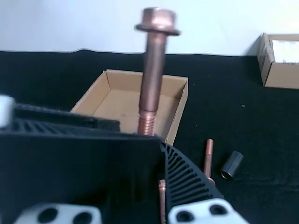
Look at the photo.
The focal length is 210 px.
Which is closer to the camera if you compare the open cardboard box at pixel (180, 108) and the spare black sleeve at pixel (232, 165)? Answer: Going with the spare black sleeve.
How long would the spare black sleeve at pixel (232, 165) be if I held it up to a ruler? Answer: I'd say 0.039 m.
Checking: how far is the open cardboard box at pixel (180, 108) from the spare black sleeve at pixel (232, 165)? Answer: 0.114 m or so.
